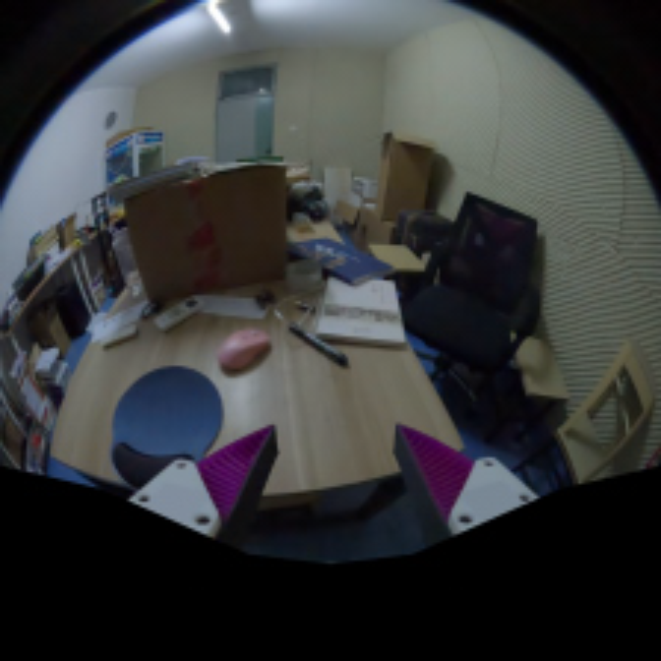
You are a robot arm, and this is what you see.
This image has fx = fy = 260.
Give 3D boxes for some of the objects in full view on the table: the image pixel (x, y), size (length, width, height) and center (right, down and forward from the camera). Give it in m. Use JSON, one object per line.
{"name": "pink computer mouse", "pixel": [240, 349], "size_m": [0.102, 0.060, 0.032], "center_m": [-0.161, 0.034, 0.460]}

